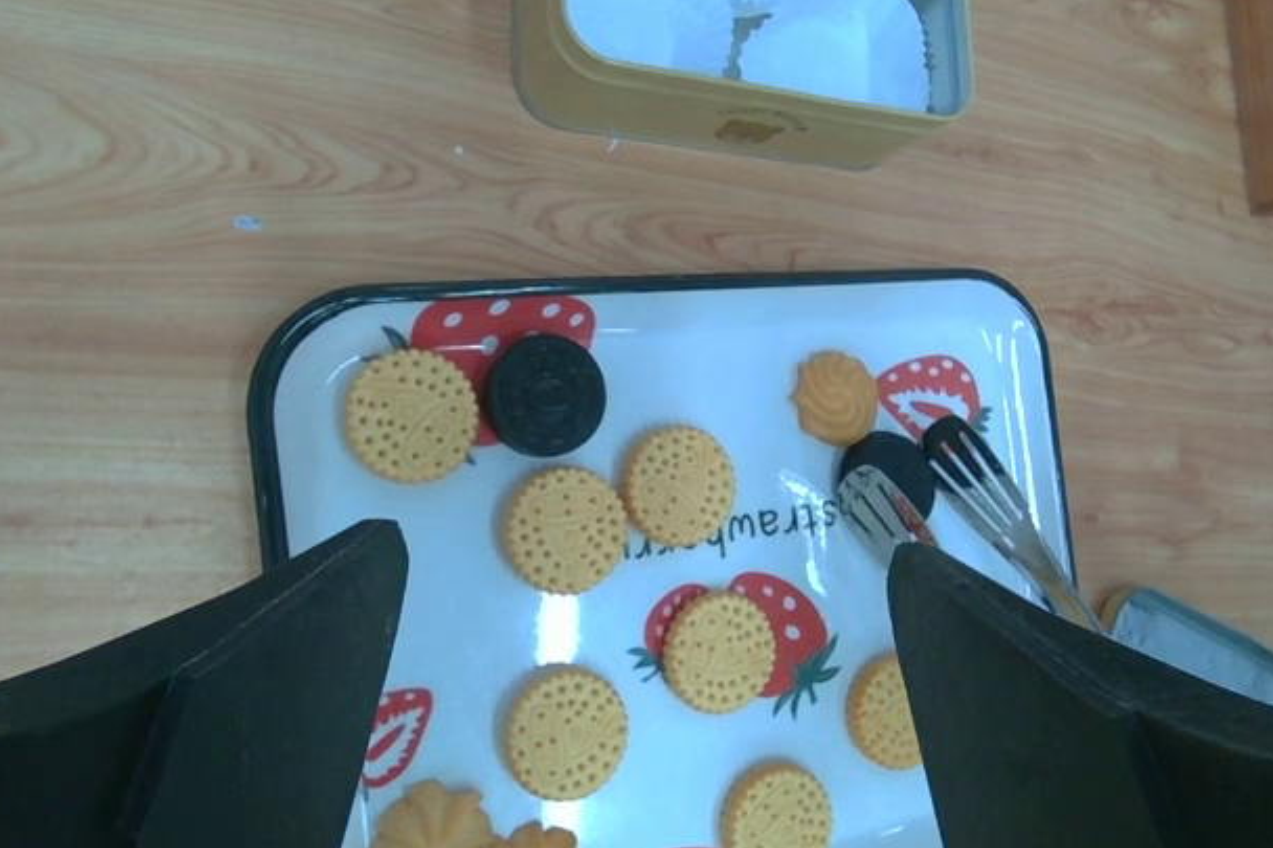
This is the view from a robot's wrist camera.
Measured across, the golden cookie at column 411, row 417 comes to 5 centimeters.
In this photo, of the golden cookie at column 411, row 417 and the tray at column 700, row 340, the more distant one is the tray.
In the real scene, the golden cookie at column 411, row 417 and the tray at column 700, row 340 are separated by 12 centimeters, point to point.
